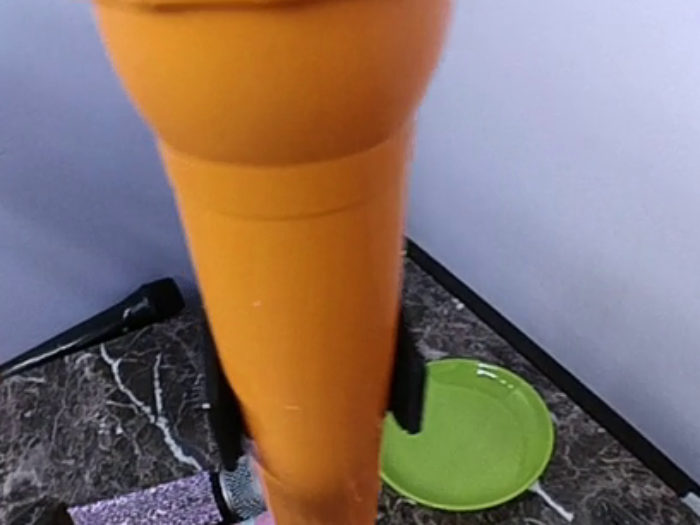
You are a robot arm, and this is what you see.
**Question:** How far is the spot at (95, 146) from me, looking through this camera (centimeters)?
**Answer:** 53.2 cm

**Question:** Camera-to-spot at (289, 505) range (centimeters)?
**Answer:** 13.6 cm

**Question:** How far away does the spot at (695, 48) sit from the point where this was shot (centimeters)?
**Answer:** 30.8 cm

**Question:** Would you say the spot at (613, 337) or the spot at (181, 59) is farther from the camera?
**Answer:** the spot at (613, 337)

